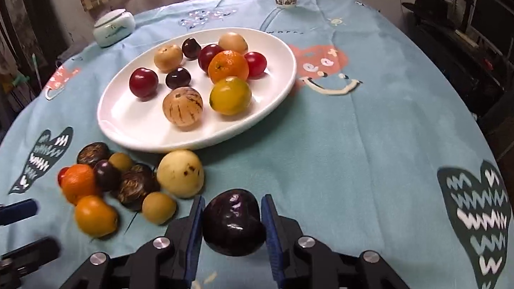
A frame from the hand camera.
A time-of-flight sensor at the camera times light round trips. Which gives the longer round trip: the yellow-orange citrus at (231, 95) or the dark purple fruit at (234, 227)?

the yellow-orange citrus

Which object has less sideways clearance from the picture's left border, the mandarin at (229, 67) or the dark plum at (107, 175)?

the dark plum

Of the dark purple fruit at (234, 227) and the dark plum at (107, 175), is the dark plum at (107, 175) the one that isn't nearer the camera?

yes

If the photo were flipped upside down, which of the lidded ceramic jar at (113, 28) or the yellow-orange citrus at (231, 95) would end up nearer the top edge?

the yellow-orange citrus

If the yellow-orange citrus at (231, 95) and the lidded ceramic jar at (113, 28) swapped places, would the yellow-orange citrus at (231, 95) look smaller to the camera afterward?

yes

